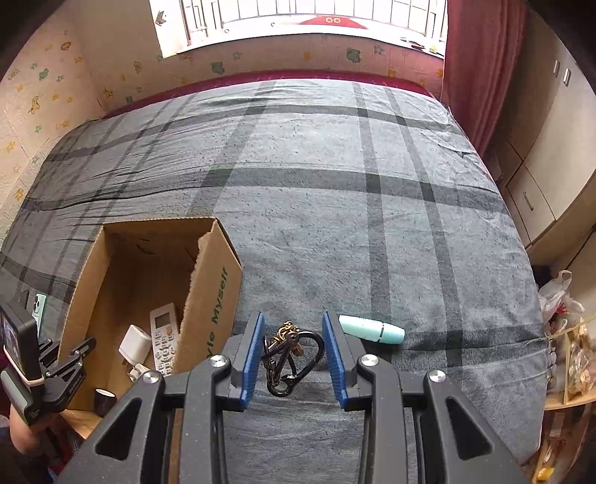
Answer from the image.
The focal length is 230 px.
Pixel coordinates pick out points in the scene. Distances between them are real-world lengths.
Euclidean the point at (183,119)–the point at (392,110): 0.66 m
the point at (326,415) distance from viewpoint: 0.23 m
the point at (183,119) or the point at (335,260) nearer camera: the point at (335,260)
range to the point at (392,110): 0.54 m
